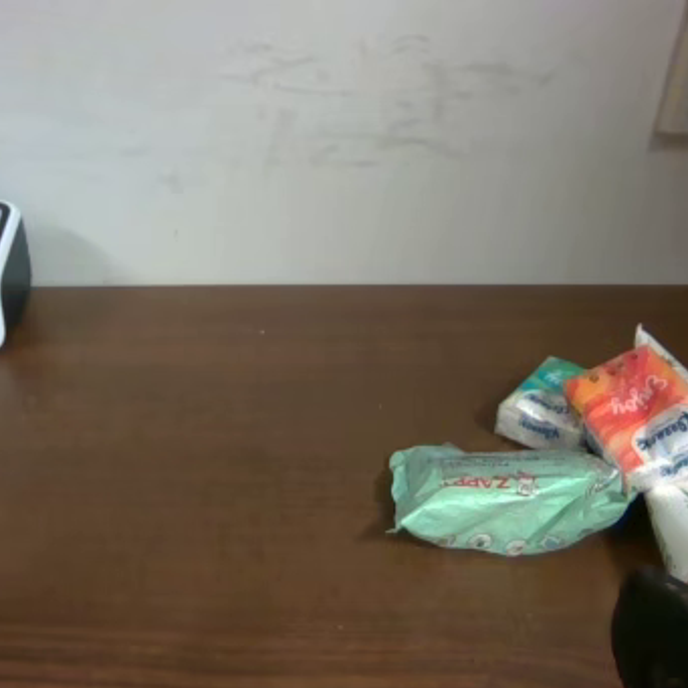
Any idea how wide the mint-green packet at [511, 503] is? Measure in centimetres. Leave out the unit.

5.0

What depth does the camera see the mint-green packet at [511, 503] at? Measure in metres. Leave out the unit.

0.314

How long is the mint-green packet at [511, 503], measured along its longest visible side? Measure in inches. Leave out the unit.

4.4

